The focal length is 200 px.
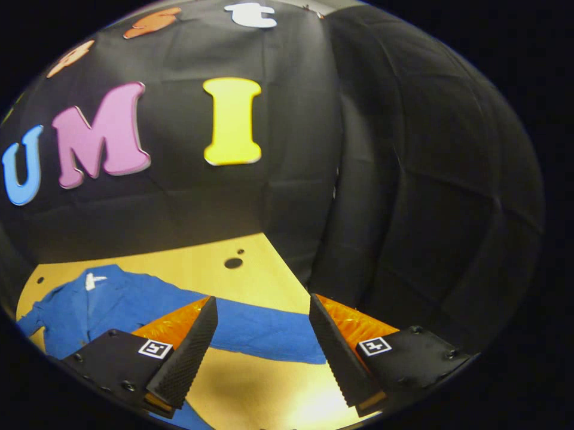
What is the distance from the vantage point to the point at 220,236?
62.5 cm

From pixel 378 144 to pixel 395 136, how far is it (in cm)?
7.7

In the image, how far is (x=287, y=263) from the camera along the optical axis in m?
0.818

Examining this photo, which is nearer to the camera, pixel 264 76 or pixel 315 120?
pixel 264 76

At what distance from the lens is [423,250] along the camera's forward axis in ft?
1.545

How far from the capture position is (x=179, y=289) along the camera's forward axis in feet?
1.289

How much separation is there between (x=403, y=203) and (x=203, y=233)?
65.8 cm

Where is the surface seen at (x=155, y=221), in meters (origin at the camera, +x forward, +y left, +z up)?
(0.496, 0.405, -0.022)

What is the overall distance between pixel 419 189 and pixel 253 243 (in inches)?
22.38

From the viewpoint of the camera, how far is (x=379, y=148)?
561mm

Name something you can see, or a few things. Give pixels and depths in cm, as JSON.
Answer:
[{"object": "table", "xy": [247, 280], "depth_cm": 45.6}]

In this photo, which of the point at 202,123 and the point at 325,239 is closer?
the point at 202,123

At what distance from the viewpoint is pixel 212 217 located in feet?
1.893

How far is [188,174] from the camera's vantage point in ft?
1.551

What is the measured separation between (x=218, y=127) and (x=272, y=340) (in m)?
0.583

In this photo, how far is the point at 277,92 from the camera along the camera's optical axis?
0.479 metres

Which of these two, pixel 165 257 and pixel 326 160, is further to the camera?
pixel 326 160

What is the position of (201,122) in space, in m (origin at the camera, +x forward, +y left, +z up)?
(0.421, 0.217, 0.287)
